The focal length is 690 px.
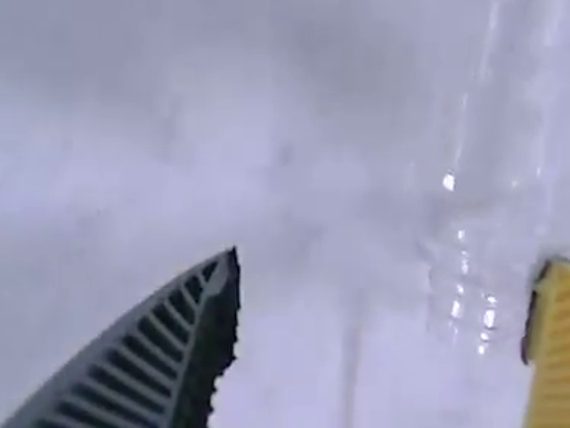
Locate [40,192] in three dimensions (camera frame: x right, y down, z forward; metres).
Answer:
(-0.057, -0.005, 0.163)

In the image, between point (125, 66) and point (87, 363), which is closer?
point (87, 363)

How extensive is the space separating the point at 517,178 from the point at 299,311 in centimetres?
6.2

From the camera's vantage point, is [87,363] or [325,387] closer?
[87,363]

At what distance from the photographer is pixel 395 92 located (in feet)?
0.522

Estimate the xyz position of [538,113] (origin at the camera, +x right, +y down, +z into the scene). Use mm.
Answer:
(60, -24, 162)

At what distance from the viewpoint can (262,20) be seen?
154 millimetres

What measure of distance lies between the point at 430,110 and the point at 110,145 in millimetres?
76

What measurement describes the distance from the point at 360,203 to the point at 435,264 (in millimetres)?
25

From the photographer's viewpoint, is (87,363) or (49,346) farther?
(49,346)

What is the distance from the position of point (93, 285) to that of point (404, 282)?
76 mm

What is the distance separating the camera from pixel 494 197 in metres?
0.167

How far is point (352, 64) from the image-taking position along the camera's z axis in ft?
0.515

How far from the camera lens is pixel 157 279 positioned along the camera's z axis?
16.9cm

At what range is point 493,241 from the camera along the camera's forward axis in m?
0.170

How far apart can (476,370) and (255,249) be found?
0.065m

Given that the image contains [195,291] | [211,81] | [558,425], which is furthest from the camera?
[211,81]

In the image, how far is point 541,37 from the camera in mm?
157

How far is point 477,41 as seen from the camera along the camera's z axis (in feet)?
0.514

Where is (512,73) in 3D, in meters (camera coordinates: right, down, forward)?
(0.053, -0.033, 0.159)

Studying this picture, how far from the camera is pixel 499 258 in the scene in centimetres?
17.1

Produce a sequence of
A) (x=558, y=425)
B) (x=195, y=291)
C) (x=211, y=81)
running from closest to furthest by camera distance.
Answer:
(x=558, y=425), (x=195, y=291), (x=211, y=81)

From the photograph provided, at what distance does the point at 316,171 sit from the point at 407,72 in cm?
3.2
